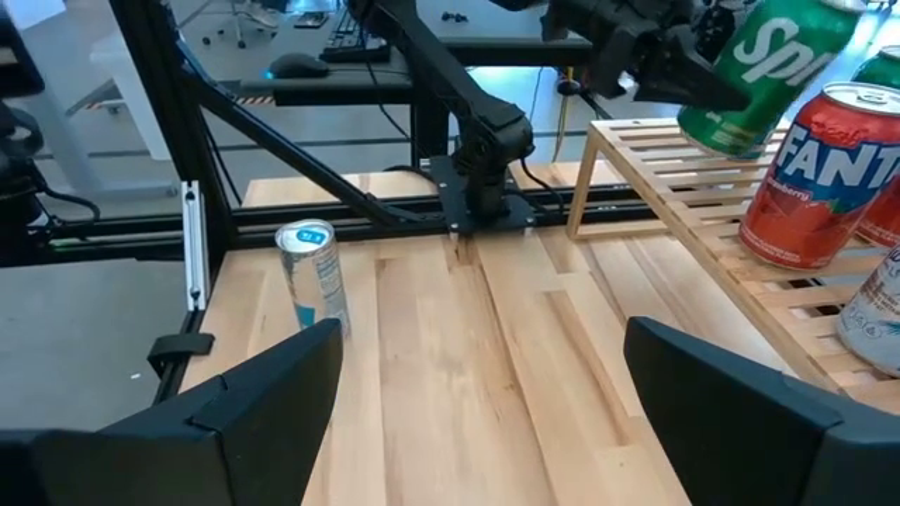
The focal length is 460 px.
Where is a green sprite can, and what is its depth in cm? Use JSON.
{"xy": [795, 33], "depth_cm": 30.6}
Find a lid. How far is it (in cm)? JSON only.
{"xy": [304, 236], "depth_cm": 41.4}
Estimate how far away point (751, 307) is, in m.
0.32
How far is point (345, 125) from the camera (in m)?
2.76
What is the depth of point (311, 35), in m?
1.13
